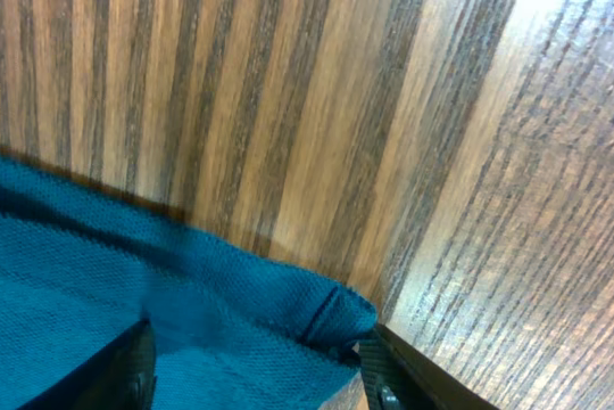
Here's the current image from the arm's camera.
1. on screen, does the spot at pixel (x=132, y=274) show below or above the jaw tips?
above
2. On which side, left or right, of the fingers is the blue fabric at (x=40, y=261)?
left
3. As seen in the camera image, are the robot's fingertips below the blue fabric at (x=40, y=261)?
yes
